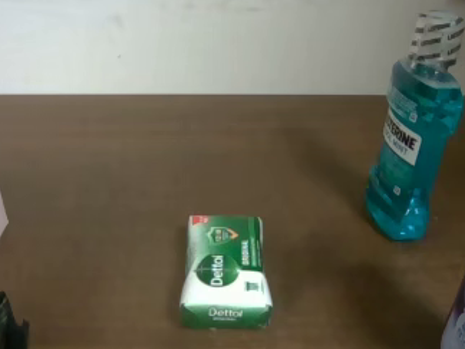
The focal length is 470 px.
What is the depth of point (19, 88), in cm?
60.6
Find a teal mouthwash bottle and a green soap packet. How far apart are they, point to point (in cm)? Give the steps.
Teal mouthwash bottle: pixel (425, 95), depth ≈ 32.8 cm
Green soap packet: pixel (224, 303), depth ≈ 28.4 cm
Offset in the image plane ≈ 19.3 cm
Depth offset = 32.8 - 28.4 = 4.4 cm
Total distance = √(offset in the image plane² + depth offset²) = √(19.3² + 4.4²) = 19.8 cm
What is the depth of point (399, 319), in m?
0.310
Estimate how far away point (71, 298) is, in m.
0.314
